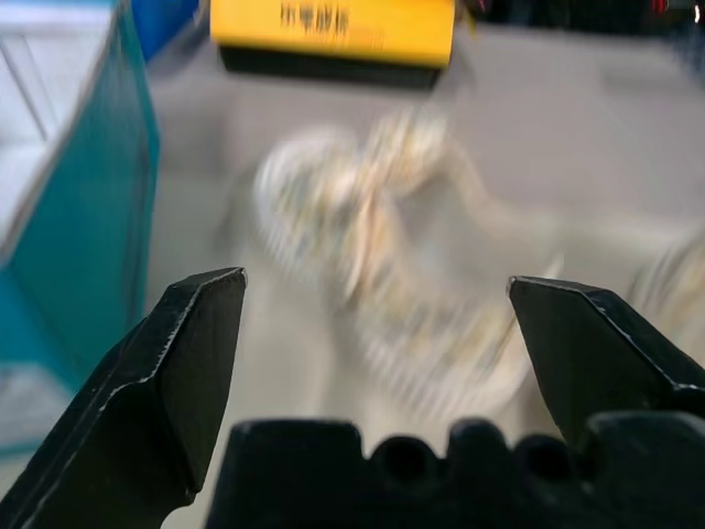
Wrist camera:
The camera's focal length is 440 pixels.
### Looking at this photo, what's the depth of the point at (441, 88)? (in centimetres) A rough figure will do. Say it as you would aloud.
forty-one centimetres

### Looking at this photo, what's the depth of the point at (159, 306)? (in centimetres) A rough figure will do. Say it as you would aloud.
seven centimetres

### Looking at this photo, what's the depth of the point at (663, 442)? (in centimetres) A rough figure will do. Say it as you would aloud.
five centimetres

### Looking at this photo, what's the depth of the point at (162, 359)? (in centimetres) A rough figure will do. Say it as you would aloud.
six centimetres

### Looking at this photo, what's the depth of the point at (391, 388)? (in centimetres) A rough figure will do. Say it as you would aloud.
eighteen centimetres

